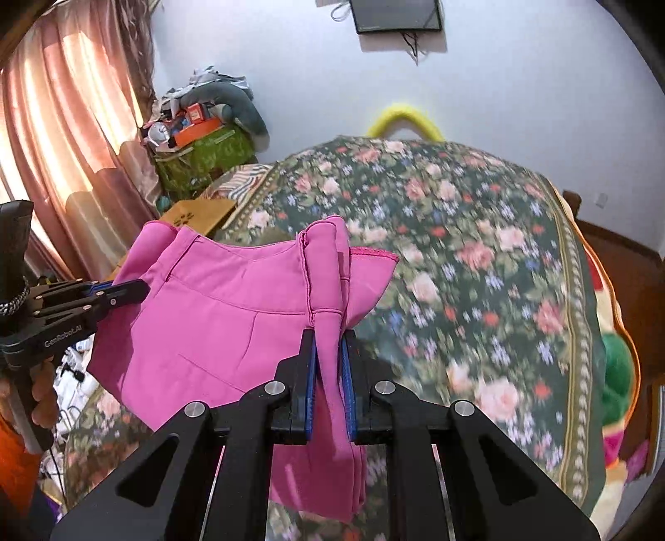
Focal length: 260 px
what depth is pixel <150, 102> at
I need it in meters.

roughly 1.235 m

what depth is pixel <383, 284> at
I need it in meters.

roughly 0.144 m

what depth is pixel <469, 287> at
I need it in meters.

roughly 0.328 m

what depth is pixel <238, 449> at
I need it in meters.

roughly 0.051 m

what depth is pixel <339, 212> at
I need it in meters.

roughly 0.543 m

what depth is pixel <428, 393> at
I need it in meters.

roughly 0.233 m

